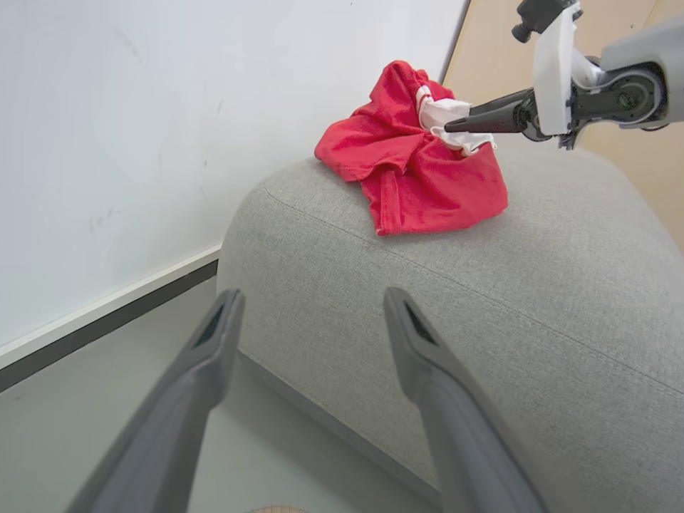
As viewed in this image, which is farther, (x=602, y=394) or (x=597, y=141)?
(x=597, y=141)

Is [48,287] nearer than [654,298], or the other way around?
[654,298]

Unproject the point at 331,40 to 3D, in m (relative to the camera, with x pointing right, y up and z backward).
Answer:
(-0.022, 0.463, -0.755)

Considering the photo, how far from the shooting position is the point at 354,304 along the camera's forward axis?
0.342 m

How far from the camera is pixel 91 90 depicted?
0.384m

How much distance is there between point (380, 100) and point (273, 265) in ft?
0.734

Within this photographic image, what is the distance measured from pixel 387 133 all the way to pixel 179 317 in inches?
18.86

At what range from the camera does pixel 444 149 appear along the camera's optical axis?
0.386 m

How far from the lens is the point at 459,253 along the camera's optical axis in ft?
1.106

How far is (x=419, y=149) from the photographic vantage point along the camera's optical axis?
37.8cm

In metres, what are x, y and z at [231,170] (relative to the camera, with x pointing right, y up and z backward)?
(-0.212, 0.166, -0.659)

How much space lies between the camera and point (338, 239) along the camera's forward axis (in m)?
0.353

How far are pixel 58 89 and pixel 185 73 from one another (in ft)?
0.586

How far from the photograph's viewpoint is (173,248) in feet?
1.989

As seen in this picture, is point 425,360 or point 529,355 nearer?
point 425,360

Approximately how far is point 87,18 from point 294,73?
0.405m

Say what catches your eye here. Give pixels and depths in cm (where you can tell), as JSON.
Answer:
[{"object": "dark skirting band", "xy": [26, 363]}, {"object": "white wall", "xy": [26, 142], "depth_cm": 34.4}]

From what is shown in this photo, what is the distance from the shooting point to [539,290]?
31.6 cm
